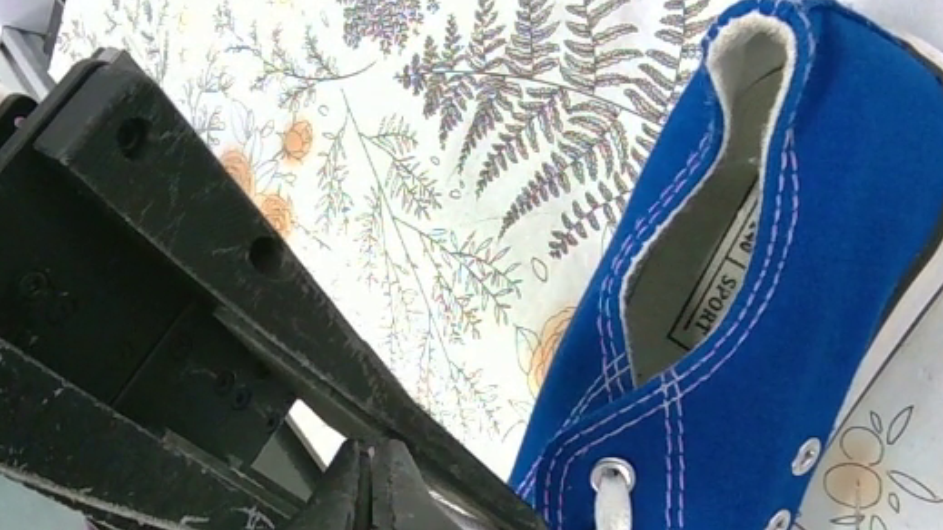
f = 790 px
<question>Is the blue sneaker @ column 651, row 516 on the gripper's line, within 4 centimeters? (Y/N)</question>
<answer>N</answer>
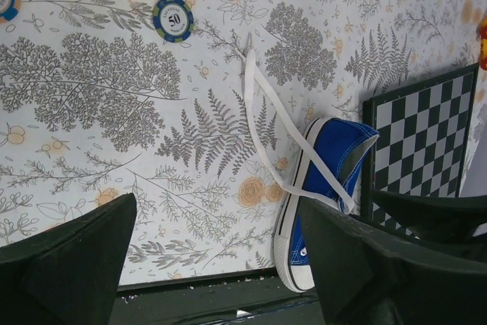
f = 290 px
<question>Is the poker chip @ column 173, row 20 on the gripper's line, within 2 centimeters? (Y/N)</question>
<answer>N</answer>
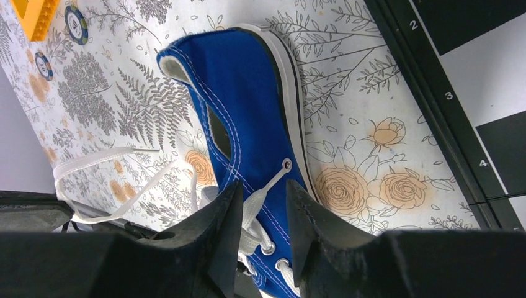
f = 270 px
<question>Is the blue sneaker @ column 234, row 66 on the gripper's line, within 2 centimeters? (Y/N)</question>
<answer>N</answer>
